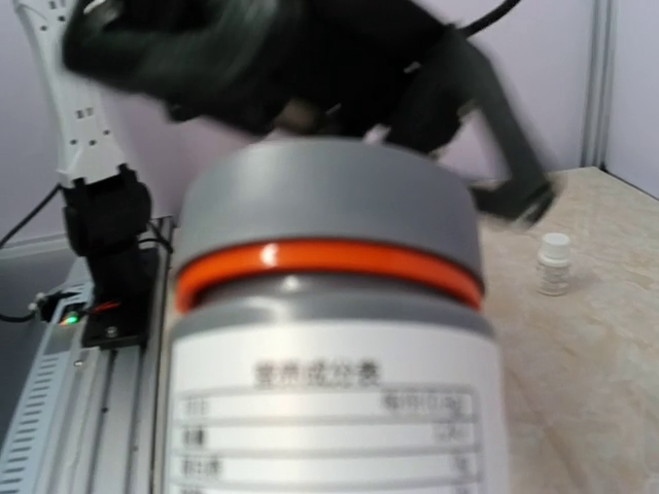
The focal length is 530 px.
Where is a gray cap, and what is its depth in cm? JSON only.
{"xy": [303, 189], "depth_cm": 6.5}
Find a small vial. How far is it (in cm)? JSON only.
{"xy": [554, 262], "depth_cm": 50.4}
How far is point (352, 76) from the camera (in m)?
0.184
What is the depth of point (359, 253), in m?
0.062
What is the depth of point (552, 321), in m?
0.480
